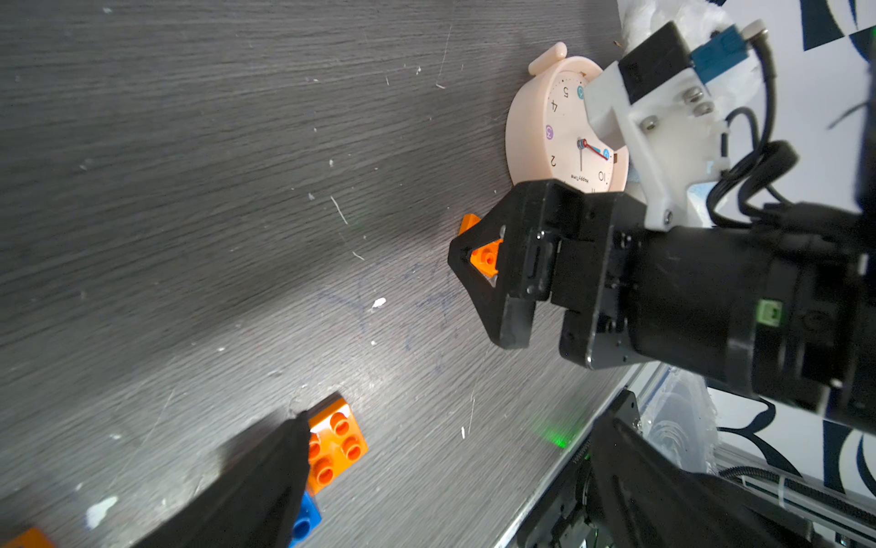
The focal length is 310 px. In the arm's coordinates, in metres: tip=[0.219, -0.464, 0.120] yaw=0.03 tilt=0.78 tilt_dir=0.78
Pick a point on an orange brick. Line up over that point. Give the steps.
Orange brick: at (339, 446)
Where the gripper would land: (342, 363)
Gap right in the image ≈ -0.005 m
Gap up in the image ≈ -0.039 m
Image right, in the arm's axes = (cos(yaw), sin(yaw)) = (cos(0.03), sin(0.03)) = (1.000, 0.030)
Image up, in the arm's axes = (-sin(yaw), cos(yaw)) = (-0.030, 1.000)
Move = gap right × image right + gap up × image up = -0.005 × (1.000, 0.030) + (-0.039) × (-0.030, 1.000) = (-0.004, -0.039) m
New position = tip + move = (0.219, -0.464) + (-0.004, -0.039) = (0.215, -0.503) m
Length of the move = √((-0.004)² + (-0.039)²) = 0.039 m
Lined up to begin with (within 0.02 m)? 0.039 ≥ 0.02, so no
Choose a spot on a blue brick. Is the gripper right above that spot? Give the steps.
Blue brick: at (308, 520)
Where the gripper would land: (342, 363)
Gap right in the image ≈ -0.025 m
Gap up in the image ≈ -0.055 m
Image right, in the arm's axes = (cos(yaw), sin(yaw)) = (cos(0.03), sin(0.03)) = (1.000, 0.030)
Image up, in the arm's axes = (-sin(yaw), cos(yaw)) = (-0.030, 1.000)
Move = gap right × image right + gap up × image up = -0.025 × (1.000, 0.030) + (-0.055) × (-0.030, 1.000) = (-0.023, -0.056) m
New position = tip + move = (0.219, -0.464) + (-0.023, -0.056) = (0.196, -0.520) m
Length of the move = √((-0.023)² + (-0.056)²) = 0.061 m
Lined up (within 0.02 m)? 0.061 ≥ 0.02, so no
